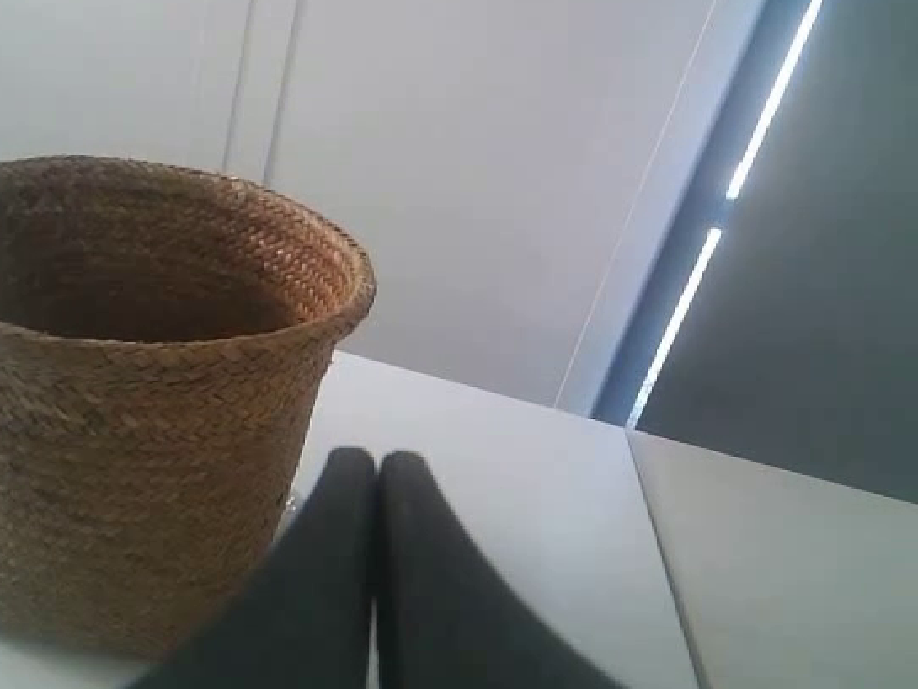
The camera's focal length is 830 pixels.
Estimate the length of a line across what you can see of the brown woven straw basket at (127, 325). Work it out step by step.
True size ≈ 29.9 cm
Opposite edges: (47, 635), (142, 164)
Size in the image = √((142 - 47)² + (635 - 164)²) = 480 px
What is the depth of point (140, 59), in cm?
120.6
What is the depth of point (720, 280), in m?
1.19
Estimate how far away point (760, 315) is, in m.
1.20
